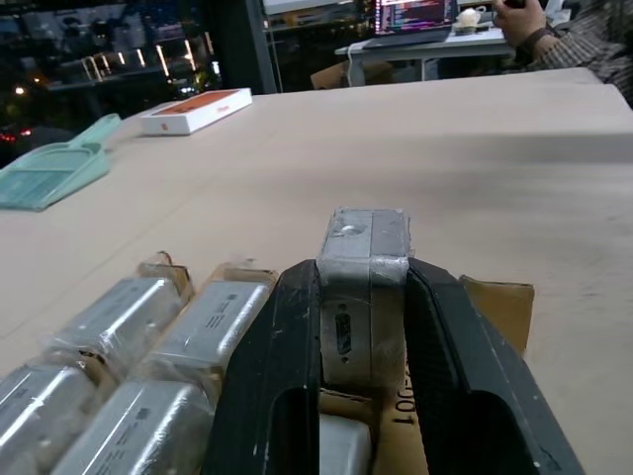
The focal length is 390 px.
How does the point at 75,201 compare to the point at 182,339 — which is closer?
the point at 182,339

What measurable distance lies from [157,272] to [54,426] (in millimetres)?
71

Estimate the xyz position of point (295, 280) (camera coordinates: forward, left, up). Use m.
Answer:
(0.083, 0.005, -0.009)

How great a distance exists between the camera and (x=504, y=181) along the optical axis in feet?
0.916

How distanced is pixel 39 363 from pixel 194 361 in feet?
0.198

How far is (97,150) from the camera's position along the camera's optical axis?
1.557 feet

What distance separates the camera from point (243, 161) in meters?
0.412

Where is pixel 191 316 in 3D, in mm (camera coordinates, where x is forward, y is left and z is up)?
(137, 45, -27)

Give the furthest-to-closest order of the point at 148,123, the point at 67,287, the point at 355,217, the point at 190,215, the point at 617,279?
1. the point at 148,123
2. the point at 190,215
3. the point at 67,287
4. the point at 617,279
5. the point at 355,217

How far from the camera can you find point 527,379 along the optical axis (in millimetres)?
61

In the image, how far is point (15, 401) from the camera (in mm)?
117

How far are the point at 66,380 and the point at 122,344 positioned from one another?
2.1 centimetres

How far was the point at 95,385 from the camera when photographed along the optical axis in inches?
5.07

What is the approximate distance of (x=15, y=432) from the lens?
10.9cm

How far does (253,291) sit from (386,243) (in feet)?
0.218

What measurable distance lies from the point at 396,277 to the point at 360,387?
38 mm

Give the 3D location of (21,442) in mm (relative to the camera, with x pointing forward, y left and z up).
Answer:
(109, 84, -58)

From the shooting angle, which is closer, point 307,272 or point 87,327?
point 307,272

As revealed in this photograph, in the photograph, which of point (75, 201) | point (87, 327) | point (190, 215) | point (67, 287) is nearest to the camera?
point (87, 327)

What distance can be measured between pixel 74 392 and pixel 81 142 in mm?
463

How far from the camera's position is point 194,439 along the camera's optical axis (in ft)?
0.345

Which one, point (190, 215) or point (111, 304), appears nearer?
point (111, 304)

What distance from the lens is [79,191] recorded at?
0.427m
